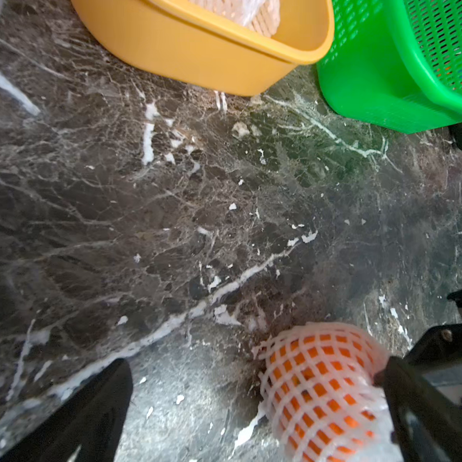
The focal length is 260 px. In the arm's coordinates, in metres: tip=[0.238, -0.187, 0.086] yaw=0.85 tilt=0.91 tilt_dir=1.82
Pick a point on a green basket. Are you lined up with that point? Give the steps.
Green basket: pixel (408, 69)
Going straight down, the gripper lands at: (182, 341)
Offset right in the image ≈ 0.114 m
Offset up in the image ≈ 0.166 m
Image right, in the arm's axes = (cos(yaw), sin(yaw)) = (cos(0.85), sin(0.85)) = (0.660, 0.751)
Image up, in the arm's axes = (-sin(yaw), cos(yaw)) = (-0.751, 0.660)
Move = offset right * image right + offset up * image up = 0.114 * (0.660, 0.751) + 0.166 * (-0.751, 0.660) = (-0.049, 0.195) m
New position = tip + move = (0.238, -0.187) + (-0.049, 0.195) = (0.189, 0.008) m
Length of the move = sqrt((-0.049)^2 + 0.195^2) = 0.201 m
Lined up (within 0.02 m)? 0.201 >= 0.02, so no
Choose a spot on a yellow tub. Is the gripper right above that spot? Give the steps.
Yellow tub: pixel (172, 39)
Going straight down, the gripper lands at: (182, 341)
Offset right in the image ≈ -0.033 m
Offset up in the image ≈ 0.140 m
Image right, in the arm's axes = (cos(yaw), sin(yaw)) = (cos(0.85), sin(0.85)) = (0.660, 0.751)
Image up, in the arm's axes = (-sin(yaw), cos(yaw)) = (-0.751, 0.660)
Move = offset right * image right + offset up * image up = -0.033 * (0.660, 0.751) + 0.140 * (-0.751, 0.660) = (-0.127, 0.068) m
New position = tip + move = (0.238, -0.187) + (-0.127, 0.068) = (0.111, -0.119) m
Length of the move = sqrt((-0.127)^2 + 0.068^2) = 0.144 m
Lined up (within 0.02 m)? 0.144 >= 0.02, so no
